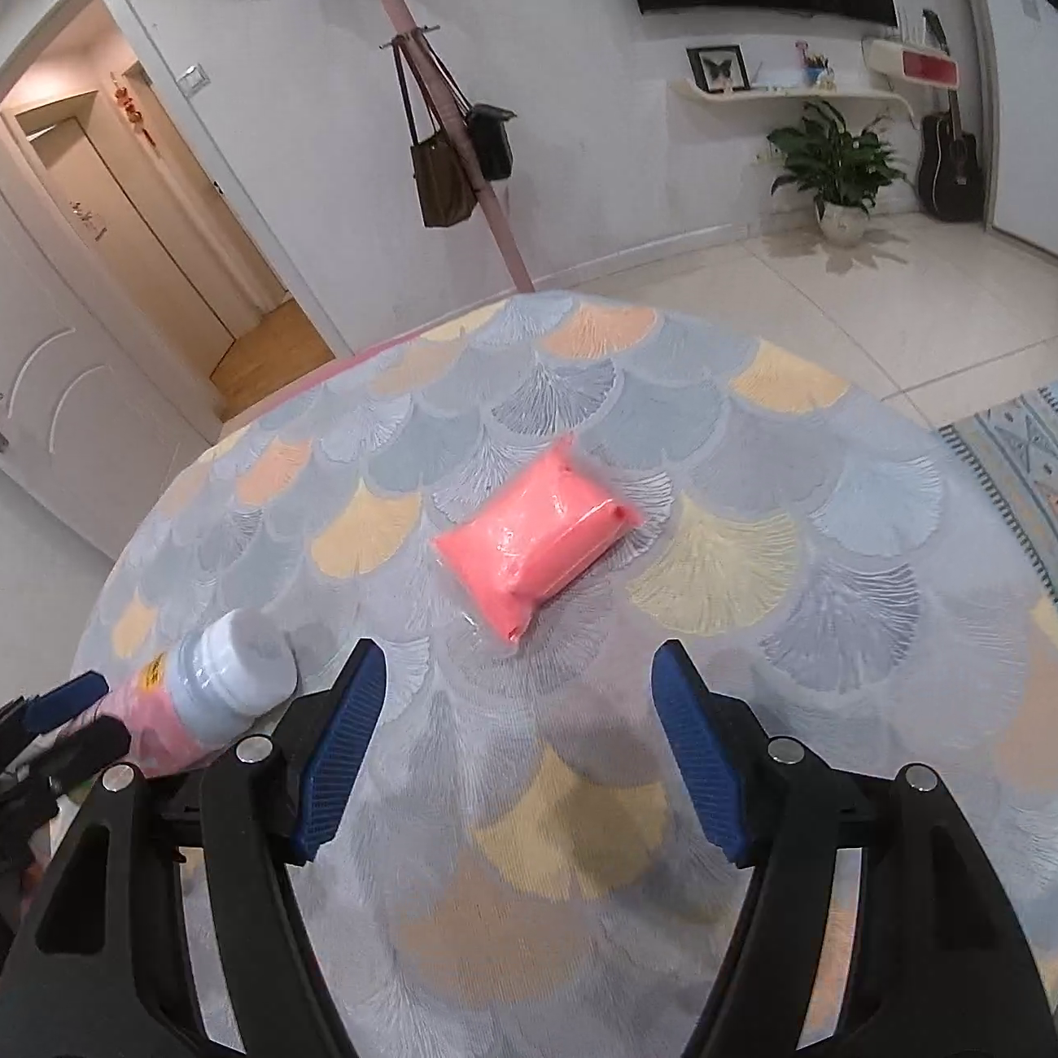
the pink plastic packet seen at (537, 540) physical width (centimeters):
3.8
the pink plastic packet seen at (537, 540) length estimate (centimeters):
5.5
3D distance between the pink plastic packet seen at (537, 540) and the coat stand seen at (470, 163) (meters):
1.235
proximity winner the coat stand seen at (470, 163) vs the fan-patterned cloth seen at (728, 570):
fan-patterned cloth
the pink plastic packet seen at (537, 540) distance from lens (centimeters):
15.6
